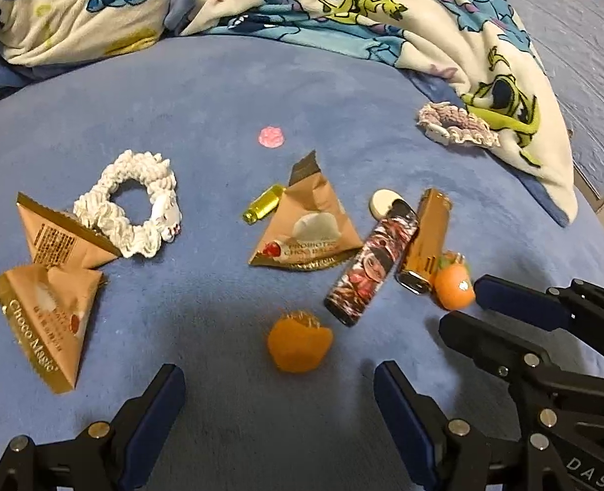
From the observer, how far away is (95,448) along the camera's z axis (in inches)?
2.04

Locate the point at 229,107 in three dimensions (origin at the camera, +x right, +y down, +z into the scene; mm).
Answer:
(-56, -113, 225)

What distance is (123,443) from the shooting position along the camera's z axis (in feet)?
0.187

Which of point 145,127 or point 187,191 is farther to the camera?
point 145,127

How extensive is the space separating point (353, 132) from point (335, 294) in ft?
0.483

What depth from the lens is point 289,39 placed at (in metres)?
0.333

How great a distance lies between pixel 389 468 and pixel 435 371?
52 millimetres

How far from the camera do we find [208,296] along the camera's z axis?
0.132m

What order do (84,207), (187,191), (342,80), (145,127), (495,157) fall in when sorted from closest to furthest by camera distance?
1. (84,207)
2. (187,191)
3. (145,127)
4. (495,157)
5. (342,80)

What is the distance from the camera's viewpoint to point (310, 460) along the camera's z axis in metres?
0.099

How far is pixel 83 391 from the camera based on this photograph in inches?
3.75

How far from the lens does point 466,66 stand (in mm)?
270

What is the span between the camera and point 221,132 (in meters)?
0.203

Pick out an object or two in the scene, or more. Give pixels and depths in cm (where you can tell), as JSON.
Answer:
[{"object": "small yellow-green glass vial", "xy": [261, 204]}, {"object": "small pink flower-shaped bead", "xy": [270, 137], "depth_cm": 20.7}, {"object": "blue plush bed cover", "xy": [199, 116], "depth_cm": 21.3}, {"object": "orange faceted plastic charm", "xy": [299, 347], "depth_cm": 10.9}, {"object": "white ruffled fabric scrunchie", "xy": [129, 211]}]

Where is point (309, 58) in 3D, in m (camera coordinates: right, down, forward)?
(0.013, -0.220, 0.310)

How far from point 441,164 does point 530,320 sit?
0.471 ft

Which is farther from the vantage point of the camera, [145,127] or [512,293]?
[145,127]

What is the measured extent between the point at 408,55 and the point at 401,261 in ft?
0.989
